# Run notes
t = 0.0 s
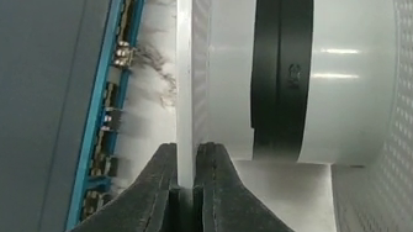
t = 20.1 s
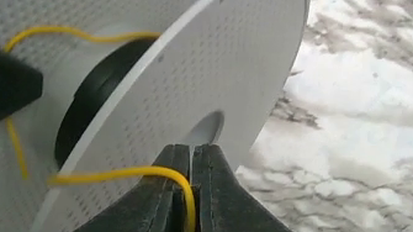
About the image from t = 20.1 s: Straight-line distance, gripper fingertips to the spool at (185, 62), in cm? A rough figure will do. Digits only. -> 3
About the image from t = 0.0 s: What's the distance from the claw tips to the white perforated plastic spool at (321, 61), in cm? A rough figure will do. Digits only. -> 5
